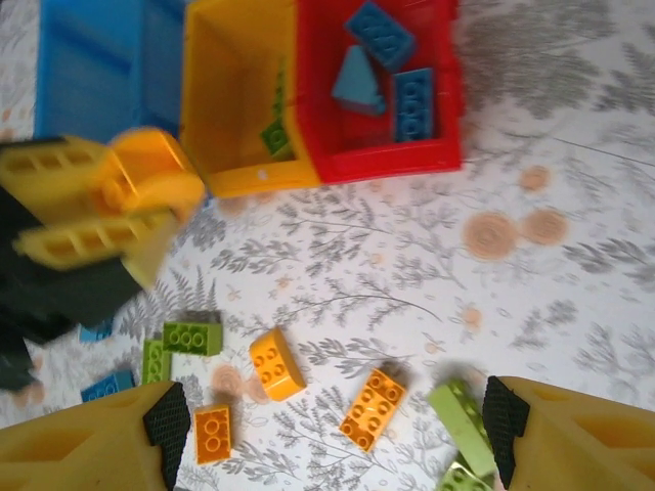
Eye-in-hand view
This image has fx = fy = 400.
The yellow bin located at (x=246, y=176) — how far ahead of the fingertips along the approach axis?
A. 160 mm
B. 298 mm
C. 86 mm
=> B. 298 mm
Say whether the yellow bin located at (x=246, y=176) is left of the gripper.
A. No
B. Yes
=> B. Yes
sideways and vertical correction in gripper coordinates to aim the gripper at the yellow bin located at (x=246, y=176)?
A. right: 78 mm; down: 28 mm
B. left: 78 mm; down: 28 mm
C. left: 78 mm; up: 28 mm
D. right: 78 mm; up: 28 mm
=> B. left: 78 mm; down: 28 mm
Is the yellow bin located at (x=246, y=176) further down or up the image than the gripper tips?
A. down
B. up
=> B. up
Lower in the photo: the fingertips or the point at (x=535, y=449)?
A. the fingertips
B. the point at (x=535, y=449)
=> B. the point at (x=535, y=449)
